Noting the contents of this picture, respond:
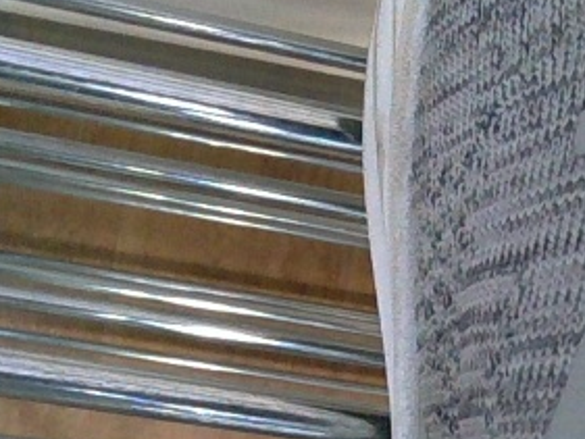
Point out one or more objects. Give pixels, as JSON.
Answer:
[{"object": "chrome bars", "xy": [42, 67]}]

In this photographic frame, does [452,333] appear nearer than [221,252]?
Yes

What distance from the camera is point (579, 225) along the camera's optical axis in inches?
2.95

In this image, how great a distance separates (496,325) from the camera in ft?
0.268

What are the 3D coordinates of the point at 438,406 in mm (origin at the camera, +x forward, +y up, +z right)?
(92, -21, 16)

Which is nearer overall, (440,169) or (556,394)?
(556,394)

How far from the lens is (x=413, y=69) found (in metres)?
0.110

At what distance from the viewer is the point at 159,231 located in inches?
25.17

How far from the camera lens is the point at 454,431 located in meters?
0.086

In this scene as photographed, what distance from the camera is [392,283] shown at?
11.4 centimetres

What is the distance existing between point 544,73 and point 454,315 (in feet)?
0.089

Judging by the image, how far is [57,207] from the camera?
2.107 feet

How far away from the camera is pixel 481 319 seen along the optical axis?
84 mm

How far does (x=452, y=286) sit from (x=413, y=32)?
38 millimetres

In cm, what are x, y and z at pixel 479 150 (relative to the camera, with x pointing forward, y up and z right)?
(9.2, 0.8, 2.1)

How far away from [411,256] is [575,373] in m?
0.038
